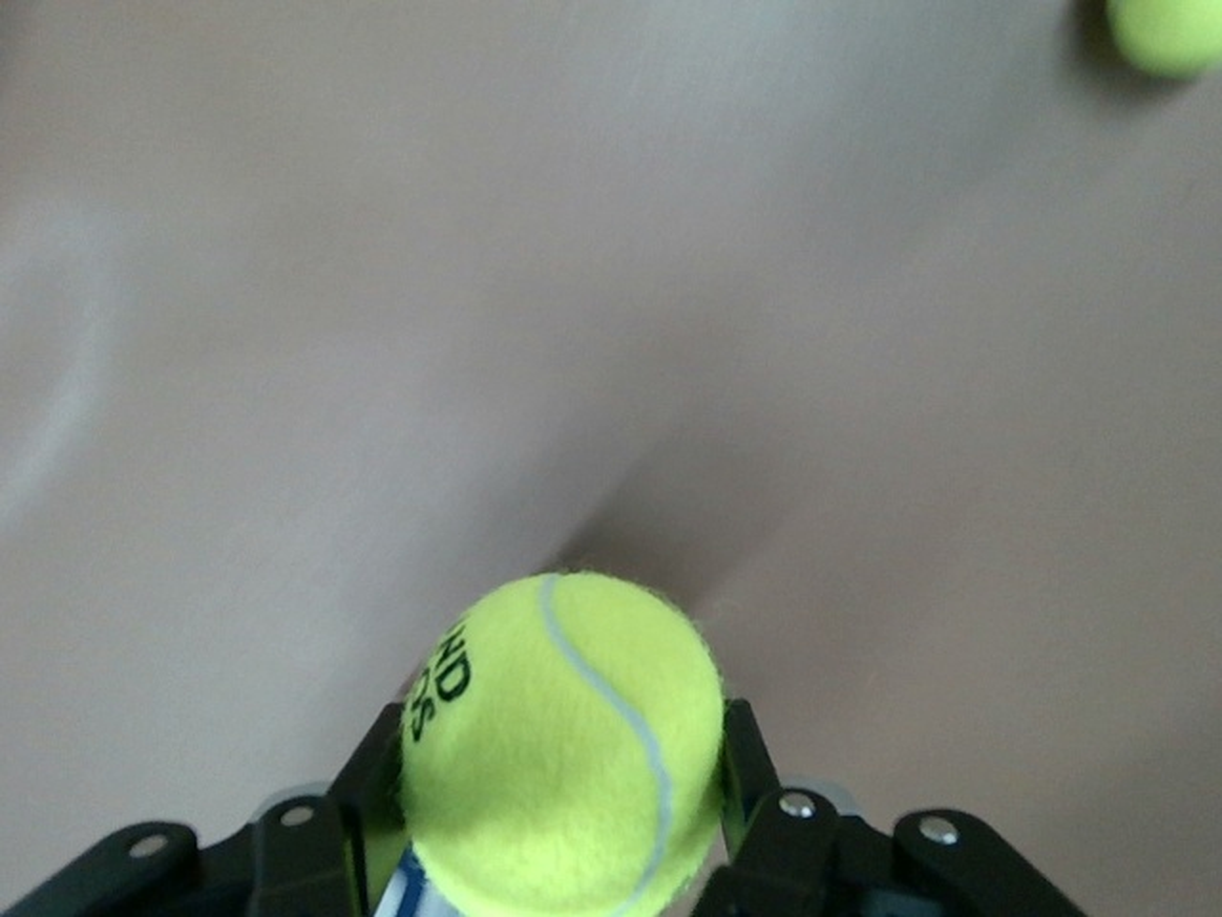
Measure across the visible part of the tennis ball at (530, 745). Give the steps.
Actual size: about 5.7 cm
Edge pixels: (403, 745), (718, 745)
Apparent size = 718 - 403 = 315 px
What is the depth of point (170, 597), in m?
0.43
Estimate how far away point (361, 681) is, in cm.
44.1
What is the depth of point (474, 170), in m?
0.34
